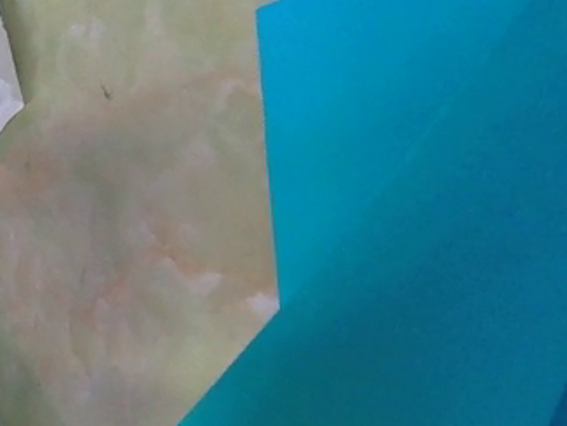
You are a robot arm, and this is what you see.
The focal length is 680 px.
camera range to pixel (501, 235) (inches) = 3.2
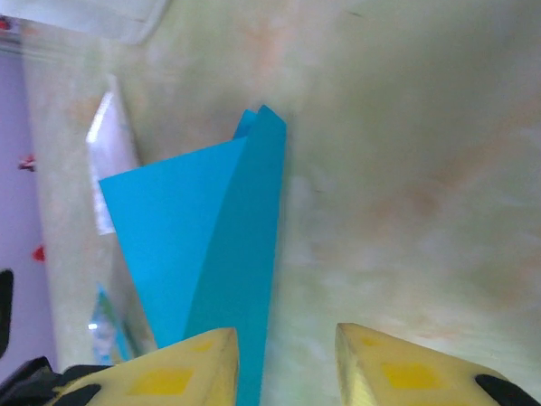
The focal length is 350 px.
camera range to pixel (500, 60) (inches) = 3.6
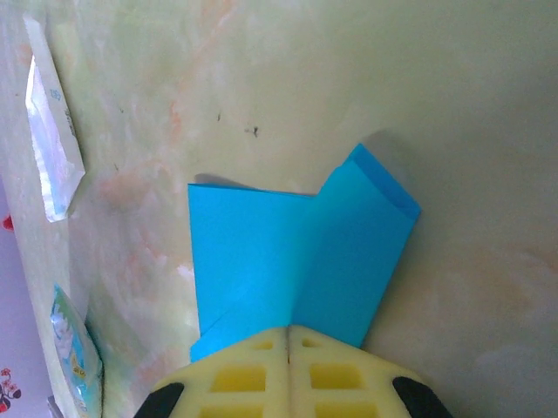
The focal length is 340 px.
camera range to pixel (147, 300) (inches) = 6.7
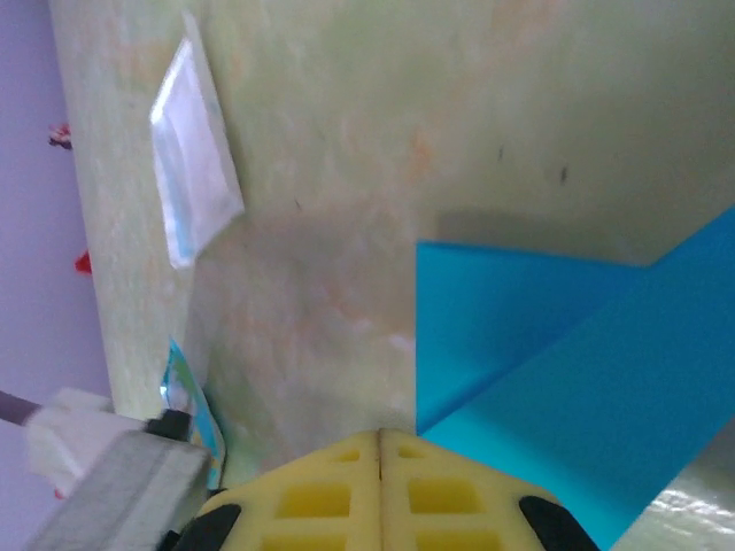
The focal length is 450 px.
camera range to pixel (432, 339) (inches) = 5.0
